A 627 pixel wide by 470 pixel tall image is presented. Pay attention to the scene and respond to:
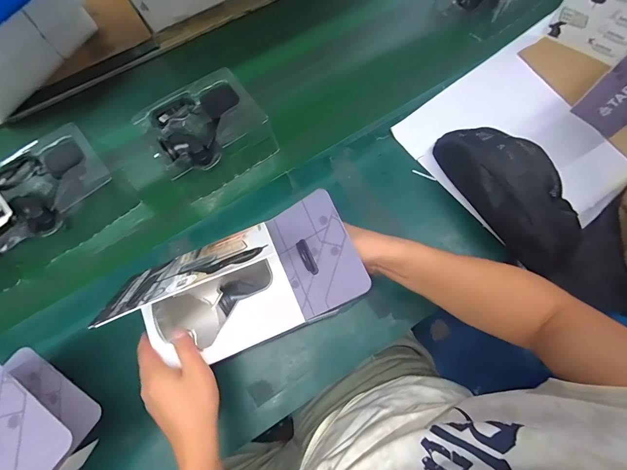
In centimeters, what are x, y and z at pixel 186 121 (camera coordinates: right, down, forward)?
(-22.2, -19.8, 58.8)

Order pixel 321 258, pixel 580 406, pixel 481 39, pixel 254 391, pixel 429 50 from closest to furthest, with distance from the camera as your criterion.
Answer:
pixel 580 406 < pixel 321 258 < pixel 254 391 < pixel 481 39 < pixel 429 50

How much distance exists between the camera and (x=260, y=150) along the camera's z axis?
24.13 inches

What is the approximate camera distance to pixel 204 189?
60.8 centimetres

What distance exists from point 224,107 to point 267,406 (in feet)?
1.591

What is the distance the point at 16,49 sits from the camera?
24.46 inches

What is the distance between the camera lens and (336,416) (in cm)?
51.1

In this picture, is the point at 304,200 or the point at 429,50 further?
the point at 429,50

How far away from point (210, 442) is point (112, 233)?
0.405m

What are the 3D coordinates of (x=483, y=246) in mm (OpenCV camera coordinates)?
(285, 20, 567)

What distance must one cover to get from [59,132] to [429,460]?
713mm

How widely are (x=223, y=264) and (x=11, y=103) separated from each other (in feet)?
2.129

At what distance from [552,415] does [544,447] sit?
1.94 inches

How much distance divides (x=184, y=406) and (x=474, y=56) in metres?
0.881

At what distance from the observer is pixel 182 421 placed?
1.242ft

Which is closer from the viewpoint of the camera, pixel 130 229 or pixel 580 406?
pixel 580 406

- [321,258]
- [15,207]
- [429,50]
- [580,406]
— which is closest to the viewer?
[580,406]

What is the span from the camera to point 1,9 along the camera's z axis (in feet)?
1.851

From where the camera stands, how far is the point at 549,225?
50.4 centimetres

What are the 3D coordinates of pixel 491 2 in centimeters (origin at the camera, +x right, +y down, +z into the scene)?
(36.2, -47.4, 68.7)

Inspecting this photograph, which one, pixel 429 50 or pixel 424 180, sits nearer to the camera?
pixel 424 180

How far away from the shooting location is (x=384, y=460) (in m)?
0.357

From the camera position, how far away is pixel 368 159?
620 mm
